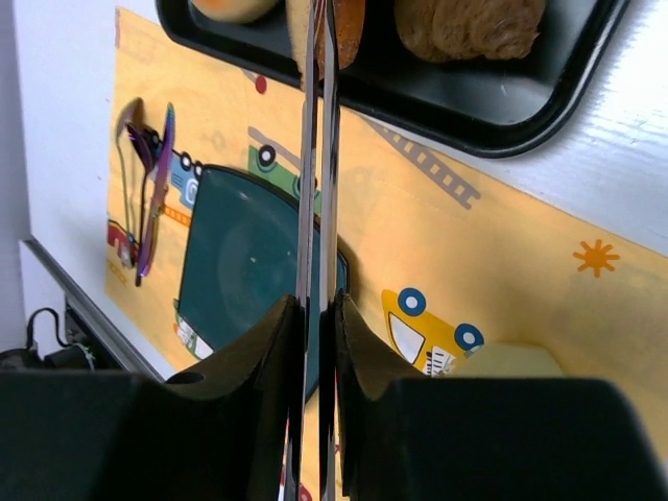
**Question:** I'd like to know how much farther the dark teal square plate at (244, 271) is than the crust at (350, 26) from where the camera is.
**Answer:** 16.7 centimeters

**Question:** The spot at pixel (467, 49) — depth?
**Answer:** 17.1 centimeters

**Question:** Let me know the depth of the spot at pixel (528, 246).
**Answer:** 22.8 centimeters

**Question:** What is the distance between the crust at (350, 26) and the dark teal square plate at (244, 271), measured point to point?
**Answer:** 22.7 centimeters

